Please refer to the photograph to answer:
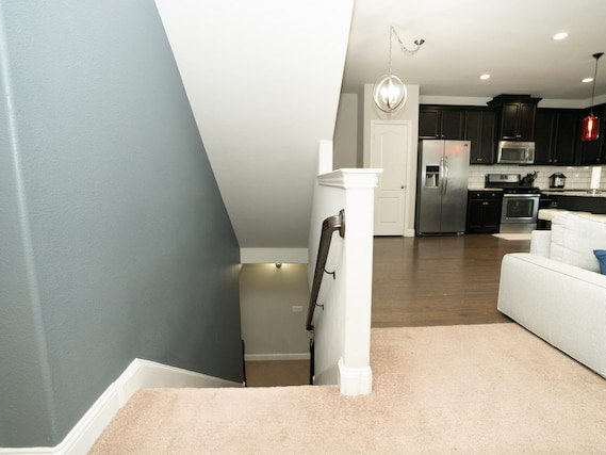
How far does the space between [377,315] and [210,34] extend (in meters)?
2.22

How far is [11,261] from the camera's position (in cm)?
91

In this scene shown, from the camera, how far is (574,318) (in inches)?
67.3

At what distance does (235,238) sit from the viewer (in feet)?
13.9

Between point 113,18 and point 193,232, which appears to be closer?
point 113,18

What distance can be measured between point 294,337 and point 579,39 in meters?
5.85

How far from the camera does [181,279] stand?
2150mm

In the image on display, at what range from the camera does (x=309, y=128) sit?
265cm

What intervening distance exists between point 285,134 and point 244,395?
6.55 ft

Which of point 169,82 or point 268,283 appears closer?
point 169,82

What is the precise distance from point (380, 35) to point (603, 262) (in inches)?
115

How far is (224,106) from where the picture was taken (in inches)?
95.1

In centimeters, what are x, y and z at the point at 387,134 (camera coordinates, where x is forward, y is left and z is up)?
(537, -142, 156)

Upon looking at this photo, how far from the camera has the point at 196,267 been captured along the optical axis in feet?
8.22

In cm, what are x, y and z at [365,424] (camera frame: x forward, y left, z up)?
(126, -25, -78)

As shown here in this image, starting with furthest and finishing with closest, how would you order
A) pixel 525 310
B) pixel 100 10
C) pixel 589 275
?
pixel 525 310, pixel 589 275, pixel 100 10

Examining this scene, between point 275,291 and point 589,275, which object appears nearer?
point 589,275

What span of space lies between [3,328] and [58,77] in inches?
30.5

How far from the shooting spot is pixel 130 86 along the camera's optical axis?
1.45m

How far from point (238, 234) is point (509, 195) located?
498 cm

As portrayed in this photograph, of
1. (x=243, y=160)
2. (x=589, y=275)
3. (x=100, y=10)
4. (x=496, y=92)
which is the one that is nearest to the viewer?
(x=100, y=10)

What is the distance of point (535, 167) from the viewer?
6371 millimetres

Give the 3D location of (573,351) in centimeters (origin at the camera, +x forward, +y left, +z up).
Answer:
(172, -147, -67)
